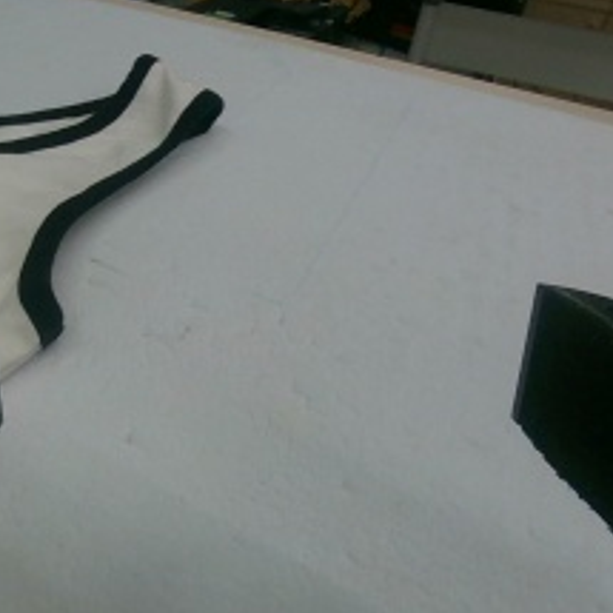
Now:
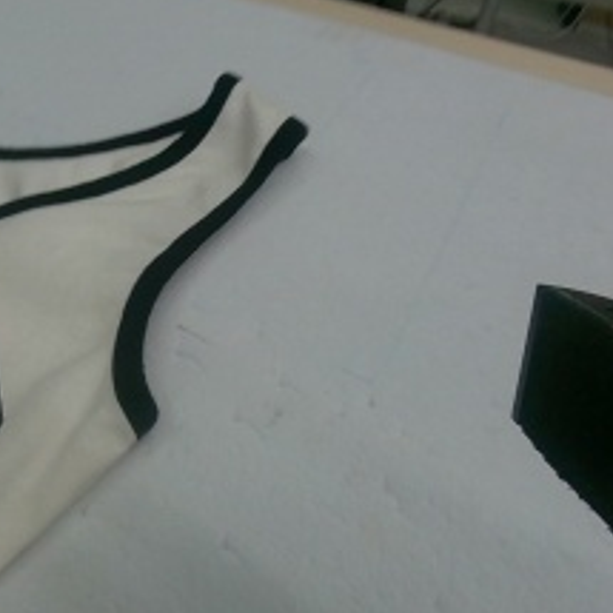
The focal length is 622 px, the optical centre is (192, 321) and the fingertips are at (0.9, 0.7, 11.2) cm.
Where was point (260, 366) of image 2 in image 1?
[172, 291]
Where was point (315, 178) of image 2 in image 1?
[229, 146]
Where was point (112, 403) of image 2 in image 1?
[17, 309]
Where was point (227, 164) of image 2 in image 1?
[145, 130]
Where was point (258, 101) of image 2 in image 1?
[175, 77]
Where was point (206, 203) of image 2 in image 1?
[123, 160]
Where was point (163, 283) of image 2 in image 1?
[75, 219]
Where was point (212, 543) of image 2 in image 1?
[116, 437]
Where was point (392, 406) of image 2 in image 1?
[301, 322]
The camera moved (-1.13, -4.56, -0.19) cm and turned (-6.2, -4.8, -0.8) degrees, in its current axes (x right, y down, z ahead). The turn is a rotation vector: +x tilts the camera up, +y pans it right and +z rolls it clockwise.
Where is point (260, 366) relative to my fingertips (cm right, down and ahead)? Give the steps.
In image 1: (172, 291)
Lens distortion: small
Without the rotation = (172, 291) rotated by (6.2, 4.8, 0.8) degrees = (225, 223)
Shift in y = 223 - 366 = -143 px
Pixels from centre = 223 - 321 = -98 px
Depth = (focal length * move down - pixels from centre * move ahead) / shift = (622 * (-4.56) - (-98) * (-0.19)) / (-143) = (-2836.32 - 18.62) / (-143) = -2854.94 / (-143) = 20.0 cm
Right of the camera = (x - centre x) * depth / focal length = (260 - 192) * 20.0 / 622 = 2.2 cm
Down from the camera = (y - centre y) * depth / focal length = (366 - 321) * 20.0 / 622 = 1.4 cm
From the fingertips = (right, down, depth) - fingertips = (2.2, 1.4, 20.0) - (0.9, 0.7, 11.2) = (1.3, 0.7, 8.8) cm
Would closing now pinch that exact spot? no
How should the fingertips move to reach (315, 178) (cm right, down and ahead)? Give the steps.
In image 1: (229, 146)
Lens distortion: small
Without the rotation = (229, 146) rotated by (6.2, 4.8, 0.8) degrees = (287, 70)
Shift in y = 70 - 178 = -108 px
Pixels from centre = 70 - 321 = -251 px
Depth = (focal length * move down - pixels from centre * move ahead) / shift = (622 * (-4.56) - (-251) * (-0.19)) / (-108) = (-2836.32 - 47.69) / (-108) = -2884.01 / (-108) = 26.7 cm
Right of the camera = (x - centre x) * depth / focal length = (315 - 192) * 26.7 / 622 = 5.3 cm
Down from the camera = (y - centre y) * depth / focal length = (178 - 321) * 26.7 / 622 = -6.1 cm
From the fingertips = (right, down, depth) - fingertips = (5.3, -6.1, 26.7) - (0.9, 0.7, 11.2) = (4.4, -6.8, 15.5) cm
Would closing now pinch that exact spot? no
